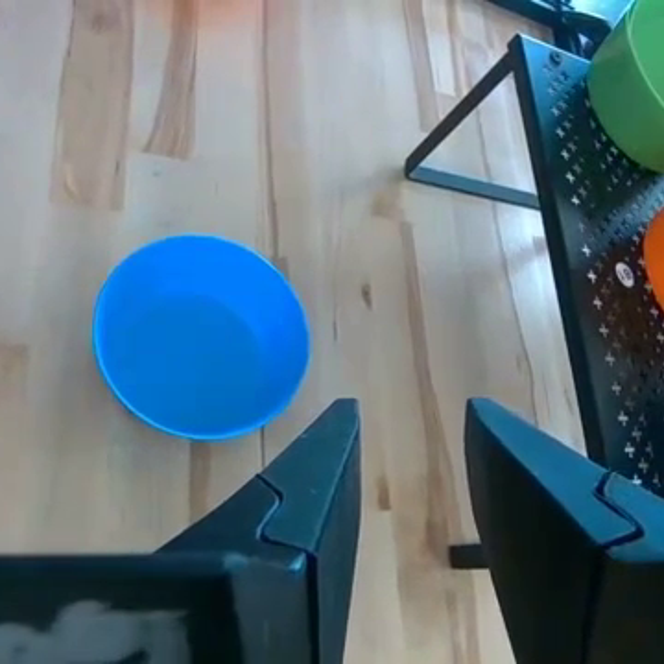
How wide should I open the fingers to get around the blue bowl located at (201,338), in centimeters? Round it.
12 cm.

